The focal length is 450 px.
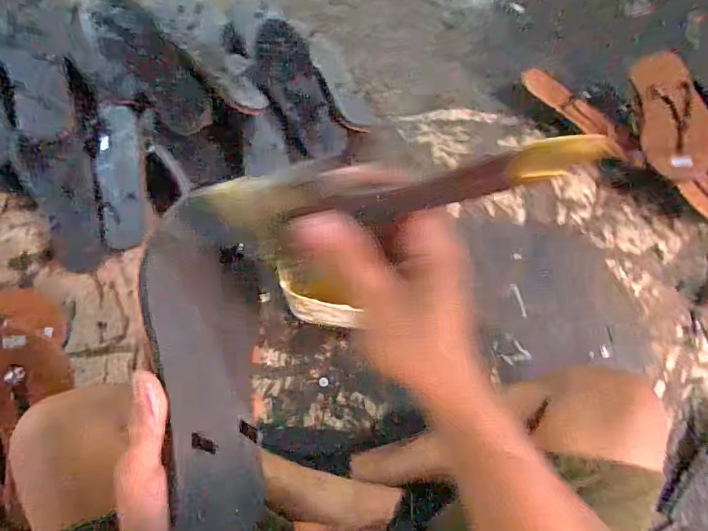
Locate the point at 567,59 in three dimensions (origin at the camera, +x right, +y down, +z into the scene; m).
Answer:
(0.373, -0.359, 0.815)

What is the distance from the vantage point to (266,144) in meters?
0.730

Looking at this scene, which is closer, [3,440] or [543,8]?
[3,440]

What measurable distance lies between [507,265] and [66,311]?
25.77 inches

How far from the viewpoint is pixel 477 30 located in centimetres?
87.9

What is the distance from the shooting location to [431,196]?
0.780ft

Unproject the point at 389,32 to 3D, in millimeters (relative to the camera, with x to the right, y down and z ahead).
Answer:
(67, -454, 906)

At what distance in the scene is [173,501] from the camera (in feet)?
0.867

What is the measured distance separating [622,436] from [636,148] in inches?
19.38

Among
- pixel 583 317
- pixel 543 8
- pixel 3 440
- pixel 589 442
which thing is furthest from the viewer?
pixel 543 8

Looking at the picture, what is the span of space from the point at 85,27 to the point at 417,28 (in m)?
0.584

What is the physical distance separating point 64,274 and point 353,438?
499 mm

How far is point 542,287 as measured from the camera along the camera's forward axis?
2.164 ft

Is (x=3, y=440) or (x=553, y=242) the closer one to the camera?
(x=3, y=440)

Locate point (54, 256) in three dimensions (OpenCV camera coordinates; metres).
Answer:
(-0.461, -0.012, 0.673)

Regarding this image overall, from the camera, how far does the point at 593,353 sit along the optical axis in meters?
0.621

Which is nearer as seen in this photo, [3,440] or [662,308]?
[3,440]

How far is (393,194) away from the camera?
239 mm

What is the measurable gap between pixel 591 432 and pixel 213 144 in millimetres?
639

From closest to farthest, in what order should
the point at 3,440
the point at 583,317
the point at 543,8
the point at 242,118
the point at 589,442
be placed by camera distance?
the point at 589,442 → the point at 3,440 → the point at 583,317 → the point at 242,118 → the point at 543,8

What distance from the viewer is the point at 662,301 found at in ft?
2.147

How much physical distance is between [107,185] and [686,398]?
34.99 inches

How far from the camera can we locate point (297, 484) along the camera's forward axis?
1.542 feet
